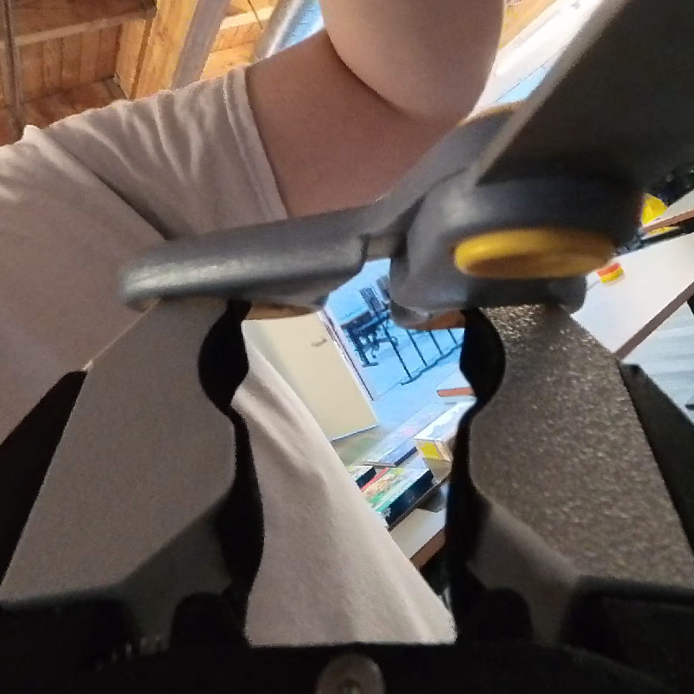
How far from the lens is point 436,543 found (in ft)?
4.29

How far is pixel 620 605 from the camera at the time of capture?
63mm

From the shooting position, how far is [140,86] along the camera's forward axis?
3964mm

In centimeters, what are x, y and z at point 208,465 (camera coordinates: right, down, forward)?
(-1.8, 1.5, 7.8)

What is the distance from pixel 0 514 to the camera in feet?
0.24

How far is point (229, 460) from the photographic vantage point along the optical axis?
0.08m

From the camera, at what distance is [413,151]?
0.30m

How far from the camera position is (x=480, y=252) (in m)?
0.07

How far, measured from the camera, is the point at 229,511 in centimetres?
7.4

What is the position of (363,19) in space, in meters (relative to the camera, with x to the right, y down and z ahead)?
(0.007, -0.139, 0.231)

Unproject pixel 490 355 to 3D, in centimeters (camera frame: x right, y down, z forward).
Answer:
(2.5, 0.1, 9.9)

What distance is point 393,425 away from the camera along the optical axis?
452.0cm
